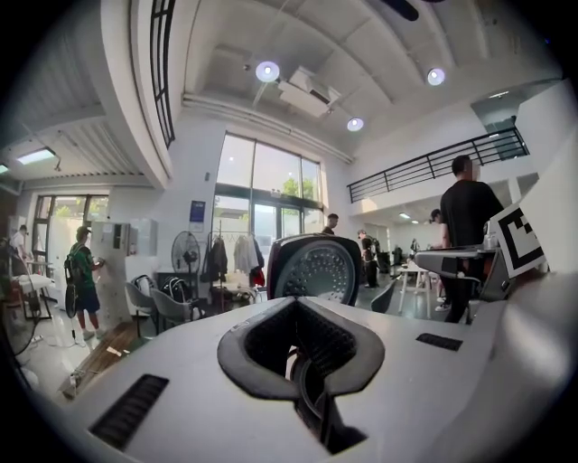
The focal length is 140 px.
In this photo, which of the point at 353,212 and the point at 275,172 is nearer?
the point at 275,172

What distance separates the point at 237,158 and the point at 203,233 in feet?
7.13

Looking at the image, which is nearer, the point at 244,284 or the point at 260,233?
the point at 244,284

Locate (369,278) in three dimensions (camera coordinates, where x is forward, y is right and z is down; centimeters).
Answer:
(376.4, 231.5, 145.1)

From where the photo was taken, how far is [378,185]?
4206 millimetres

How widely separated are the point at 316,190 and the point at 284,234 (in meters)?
2.12

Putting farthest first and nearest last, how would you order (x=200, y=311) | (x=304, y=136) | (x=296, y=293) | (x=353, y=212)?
(x=353, y=212) → (x=304, y=136) → (x=200, y=311) → (x=296, y=293)

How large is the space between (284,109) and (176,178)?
399.7cm

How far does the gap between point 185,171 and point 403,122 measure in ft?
21.59

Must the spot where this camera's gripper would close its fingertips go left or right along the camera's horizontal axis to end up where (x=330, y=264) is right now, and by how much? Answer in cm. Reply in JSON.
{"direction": "right", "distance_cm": 7.9}

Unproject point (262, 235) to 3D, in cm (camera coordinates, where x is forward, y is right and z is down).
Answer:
(348.5, -81.6, 12.8)

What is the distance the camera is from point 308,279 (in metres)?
0.29

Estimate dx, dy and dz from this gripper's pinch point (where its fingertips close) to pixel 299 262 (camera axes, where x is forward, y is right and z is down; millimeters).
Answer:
(165, 3, 12)

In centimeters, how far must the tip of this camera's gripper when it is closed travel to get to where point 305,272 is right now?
18.1

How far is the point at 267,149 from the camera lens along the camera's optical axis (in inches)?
151.68

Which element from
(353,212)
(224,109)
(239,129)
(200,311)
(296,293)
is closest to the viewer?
(296,293)

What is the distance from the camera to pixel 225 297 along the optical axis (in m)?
2.31

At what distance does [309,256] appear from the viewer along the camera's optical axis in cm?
28.7

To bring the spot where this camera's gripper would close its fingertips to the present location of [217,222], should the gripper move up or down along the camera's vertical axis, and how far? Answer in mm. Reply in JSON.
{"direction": "up", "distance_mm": 249}

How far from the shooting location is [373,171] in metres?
4.34

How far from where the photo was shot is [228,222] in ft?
9.92

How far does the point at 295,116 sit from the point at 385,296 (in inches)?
219.30

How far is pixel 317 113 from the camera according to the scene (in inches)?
130.77

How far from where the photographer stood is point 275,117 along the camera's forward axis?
3.55m

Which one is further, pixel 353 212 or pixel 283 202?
pixel 353 212

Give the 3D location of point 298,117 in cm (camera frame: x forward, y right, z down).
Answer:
(409.5, 16.0, -407.5)

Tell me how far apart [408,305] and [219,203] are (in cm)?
459.1
